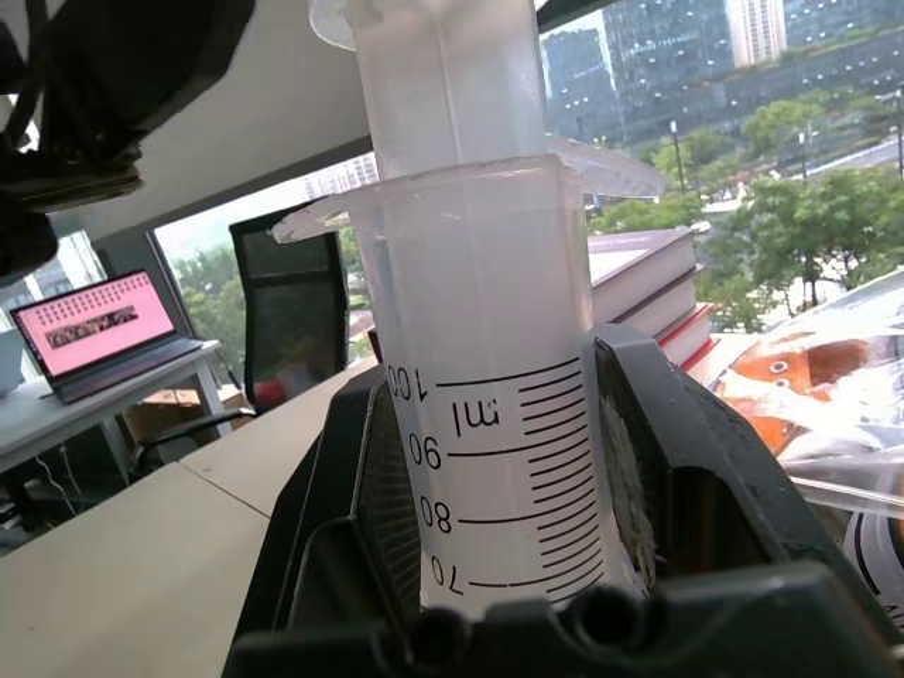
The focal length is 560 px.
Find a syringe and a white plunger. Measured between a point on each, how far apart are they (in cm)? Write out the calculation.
Syringe: at (495, 383), depth ≈ 8.0 cm
White plunger: at (445, 78), depth ≈ 7.6 cm
Difference across the image ≈ 4.3 cm
Depth difference = 8.0 - 7.6 = 0.4 cm
Straight-line distance = √(difference across the image² + depth difference²) = √(4.3² + 0.4²) = 4.3 cm
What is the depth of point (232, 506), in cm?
48.2
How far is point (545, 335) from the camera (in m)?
0.08
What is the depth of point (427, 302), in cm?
8.0
